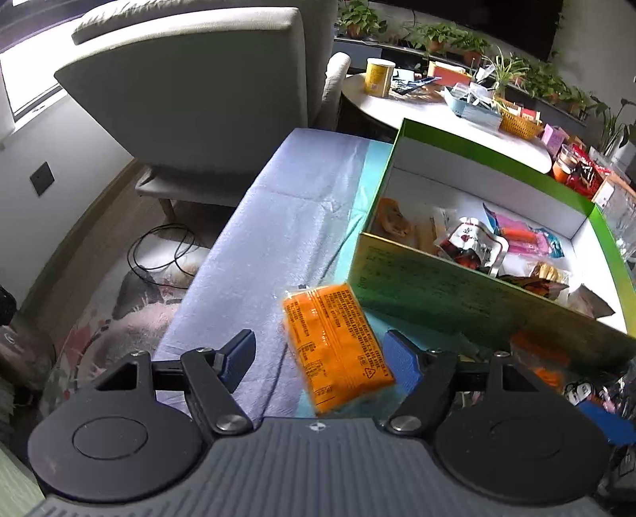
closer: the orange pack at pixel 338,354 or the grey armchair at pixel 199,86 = orange pack
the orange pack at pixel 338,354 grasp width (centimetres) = 4.5
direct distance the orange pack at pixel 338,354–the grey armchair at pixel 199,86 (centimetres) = 53.4
